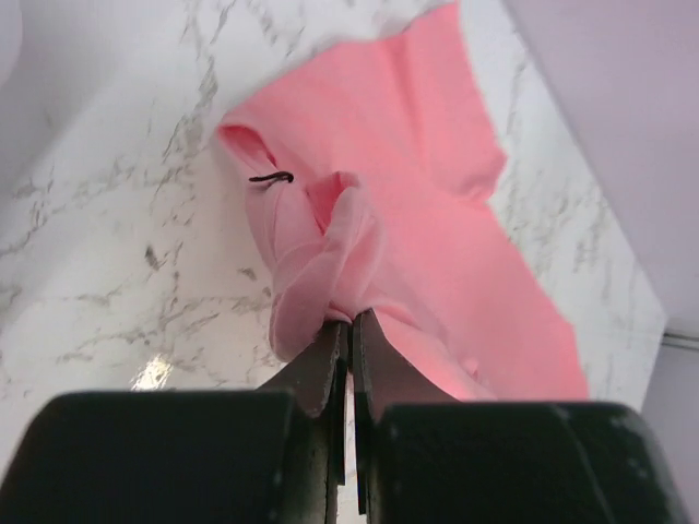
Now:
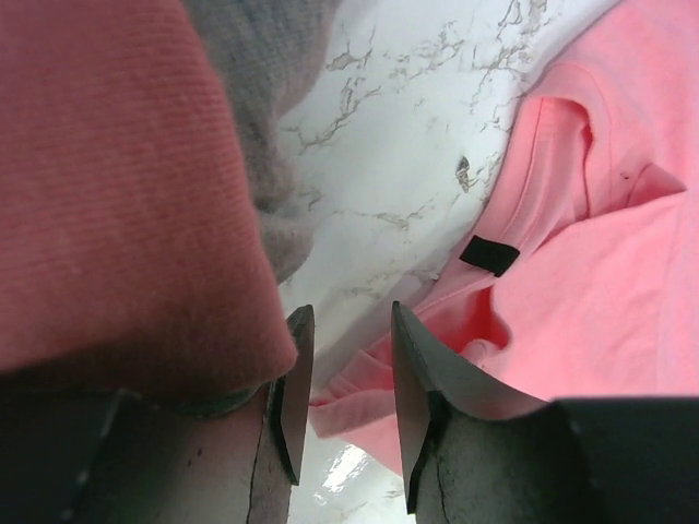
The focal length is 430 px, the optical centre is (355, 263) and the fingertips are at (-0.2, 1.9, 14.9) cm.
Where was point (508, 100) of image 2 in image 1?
[181, 203]
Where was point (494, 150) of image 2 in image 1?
[176, 238]
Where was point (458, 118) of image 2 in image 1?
[139, 220]
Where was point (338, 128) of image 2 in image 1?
[30, 238]
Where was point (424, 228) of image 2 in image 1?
[124, 301]
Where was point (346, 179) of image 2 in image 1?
[44, 275]
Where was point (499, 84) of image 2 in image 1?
[171, 193]
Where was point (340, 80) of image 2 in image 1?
[27, 204]
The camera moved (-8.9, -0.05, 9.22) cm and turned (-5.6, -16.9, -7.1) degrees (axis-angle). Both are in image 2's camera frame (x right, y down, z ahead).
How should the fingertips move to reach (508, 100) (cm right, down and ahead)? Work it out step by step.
Same point in image 1: (181, 203)
Lens distortion: small
Corrected for the turn = (181, 203) rotated by (5.6, 16.9, 7.1) degrees = (325, 152)
Parallax in x = 325 − 508 = -183 px
Pixels from centre = 325 − 355 = -30 px
Depth = (focal length × move right − pixels from centre × move ahead) / parallax = (430 × (-8.9) − (-30) × 9.22) / (-183) = (-3827 − (-276.6)) / (-183) = -3550.4 / (-183) = 19.4 cm
Right of the camera = (x − centre x) × depth / focal length = (508 − 355) × 19.4 / 430 = 6.9 cm
Down from the camera = (y − centre y) × depth / focal length = (100 − 263) × 19.4 / 430 = -7.4 cm
From the fingertips = (right, down, depth) − fingertips = (6.9, -7.4, 19.4) − (-0.2, 1.9, 14.9) = (7.1, -9.3, 4.5) cm
Would the fingertips close on that exact spot? no
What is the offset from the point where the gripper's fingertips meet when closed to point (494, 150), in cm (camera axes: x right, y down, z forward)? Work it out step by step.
Same point in image 1: (176, 238)
Lens distortion: small
Corrected for the turn = (176, 238) rotated by (5.6, 16.9, 7.1) degrees = (317, 185)
Parallax in x = 317 − 494 = -177 px
Pixels from centre = 317 − 355 = -38 px
Depth = (focal length × move right − pixels from centre × move ahead) / parallax = (430 × (-8.9) − (-38) × 9.22) / (-177) = (-3827 − (-350.36)) / (-177) = -3476.64 / (-177) = 19.6 cm
Right of the camera = (x − centre x) × depth / focal length = (494 − 355) × 19.6 / 430 = 6.3 cm
Down from the camera = (y − centre y) × depth / focal length = (150 − 263) × 19.6 / 430 = -5.2 cm
From the fingertips = (right, down, depth) − fingertips = (6.3, -5.2, 19.6) − (-0.2, 1.9, 14.9) = (6.5, -7.1, 4.7) cm
Would the fingertips close on that exact spot? no
